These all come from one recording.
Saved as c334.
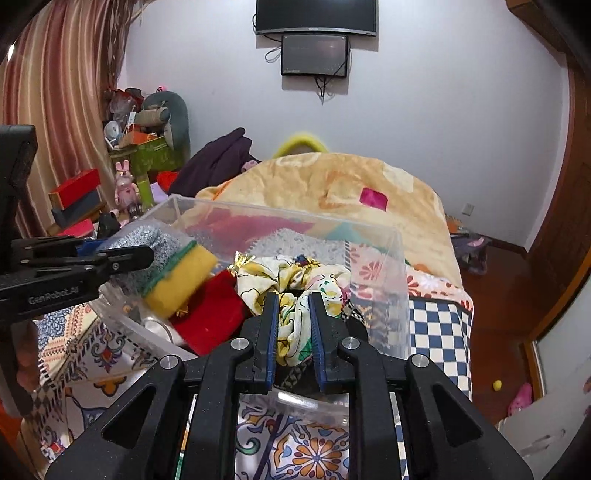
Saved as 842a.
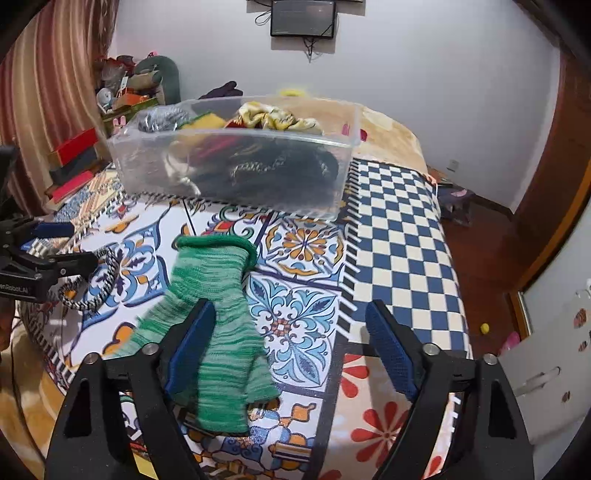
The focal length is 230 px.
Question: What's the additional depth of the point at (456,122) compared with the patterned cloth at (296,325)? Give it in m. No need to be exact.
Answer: 0.98

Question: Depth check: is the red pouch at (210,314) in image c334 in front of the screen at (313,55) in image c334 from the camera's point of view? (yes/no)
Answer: yes

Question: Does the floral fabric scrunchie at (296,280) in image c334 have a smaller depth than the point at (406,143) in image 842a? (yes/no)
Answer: yes

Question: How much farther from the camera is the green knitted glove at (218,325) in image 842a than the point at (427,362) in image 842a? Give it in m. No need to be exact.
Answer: 0.04

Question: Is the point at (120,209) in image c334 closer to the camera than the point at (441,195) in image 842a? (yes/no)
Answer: yes

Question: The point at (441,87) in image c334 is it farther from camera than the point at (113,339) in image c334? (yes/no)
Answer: yes

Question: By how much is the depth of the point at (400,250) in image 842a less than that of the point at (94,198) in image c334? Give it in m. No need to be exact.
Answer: 0.65

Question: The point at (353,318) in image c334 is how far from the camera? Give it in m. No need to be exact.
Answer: 0.17

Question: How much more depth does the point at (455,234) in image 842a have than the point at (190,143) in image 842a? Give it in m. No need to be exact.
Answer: 0.99

